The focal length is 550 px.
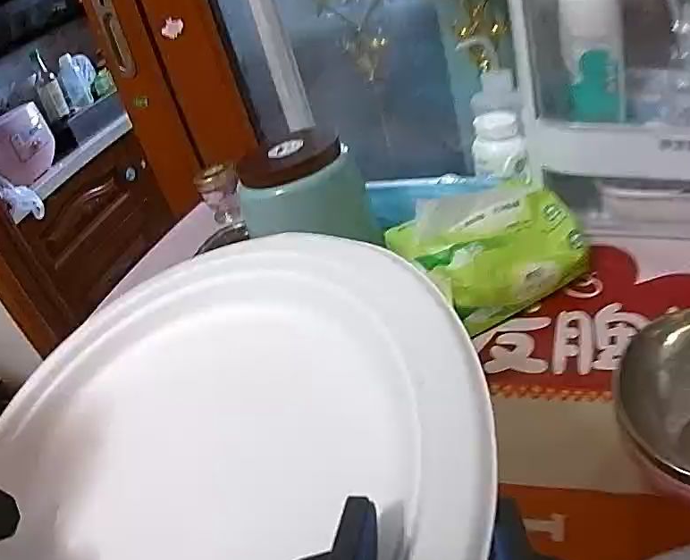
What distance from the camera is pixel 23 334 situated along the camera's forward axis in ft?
4.027

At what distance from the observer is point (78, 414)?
202 millimetres

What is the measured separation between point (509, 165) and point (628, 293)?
0.155m

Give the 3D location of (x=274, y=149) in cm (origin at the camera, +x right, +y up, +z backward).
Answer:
(-6.0, 10.9, -44.3)

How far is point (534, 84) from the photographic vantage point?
400 mm

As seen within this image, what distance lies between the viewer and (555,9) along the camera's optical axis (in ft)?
1.234

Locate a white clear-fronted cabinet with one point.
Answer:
(668, 78)

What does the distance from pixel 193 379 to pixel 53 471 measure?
0.072 m

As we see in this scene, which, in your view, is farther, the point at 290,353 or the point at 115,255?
the point at 115,255

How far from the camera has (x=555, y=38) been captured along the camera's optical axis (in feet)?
1.276

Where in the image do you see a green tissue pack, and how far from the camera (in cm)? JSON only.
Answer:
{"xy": [490, 247], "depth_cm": 38.5}

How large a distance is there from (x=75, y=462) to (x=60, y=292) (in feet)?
4.296

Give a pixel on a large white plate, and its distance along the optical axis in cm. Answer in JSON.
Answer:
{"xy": [213, 471], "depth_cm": 16.1}

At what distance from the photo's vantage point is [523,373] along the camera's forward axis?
0.355 meters

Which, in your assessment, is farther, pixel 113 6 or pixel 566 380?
pixel 113 6

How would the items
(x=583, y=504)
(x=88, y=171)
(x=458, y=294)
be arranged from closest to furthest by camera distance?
(x=583, y=504)
(x=458, y=294)
(x=88, y=171)

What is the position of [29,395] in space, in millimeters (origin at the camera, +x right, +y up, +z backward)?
(-138, -43, -205)

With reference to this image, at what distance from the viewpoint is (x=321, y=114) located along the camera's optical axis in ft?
2.194

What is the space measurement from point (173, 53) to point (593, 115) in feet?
1.713

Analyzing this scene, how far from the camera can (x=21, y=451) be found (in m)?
0.191
